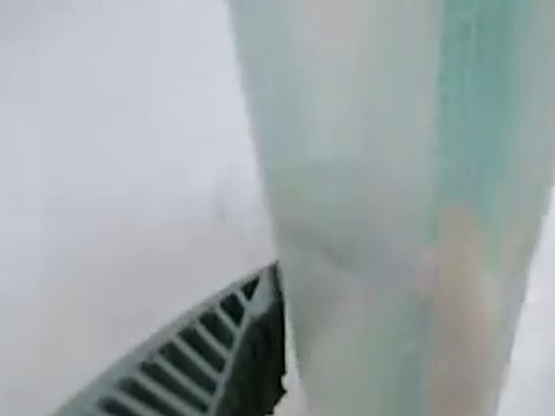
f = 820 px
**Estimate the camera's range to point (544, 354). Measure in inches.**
8.7 in.

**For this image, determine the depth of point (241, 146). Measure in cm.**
30.0 cm.

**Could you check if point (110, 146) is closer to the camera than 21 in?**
Yes.

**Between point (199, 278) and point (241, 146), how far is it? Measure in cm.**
5.3 cm.

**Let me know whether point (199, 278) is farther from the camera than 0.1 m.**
Yes.

